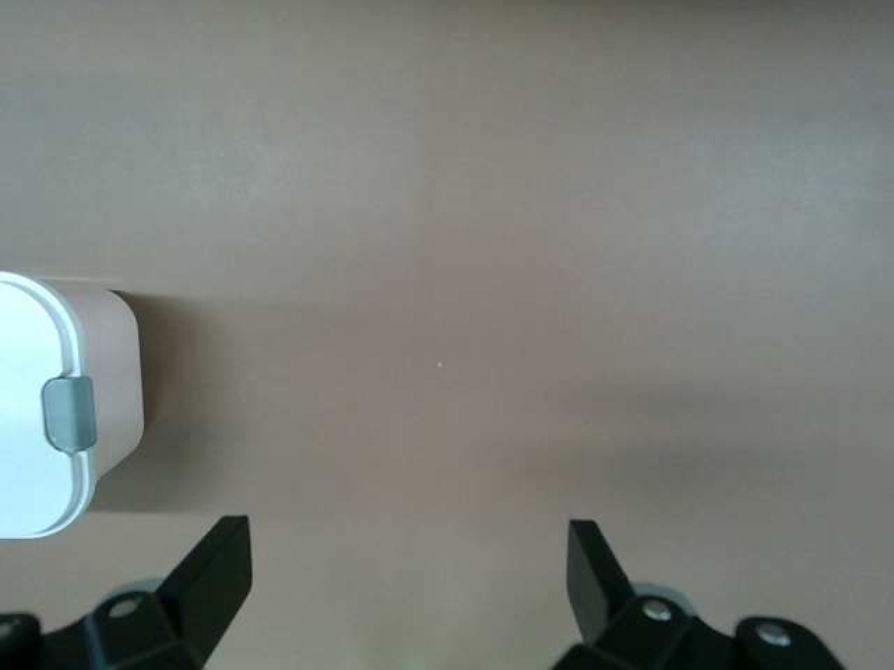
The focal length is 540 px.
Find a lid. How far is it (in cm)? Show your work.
Location: (48, 415)
Endpoints: (48, 286), (48, 533)
Apparent size = 533 - 286 = 247 px
True size ~ 21.8 cm
Depth = focal length * true size / apparent size = 540 * 21.8 / 247 = 47.7 cm
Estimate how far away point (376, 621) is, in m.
0.658
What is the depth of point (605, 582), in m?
0.122
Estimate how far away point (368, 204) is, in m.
0.578
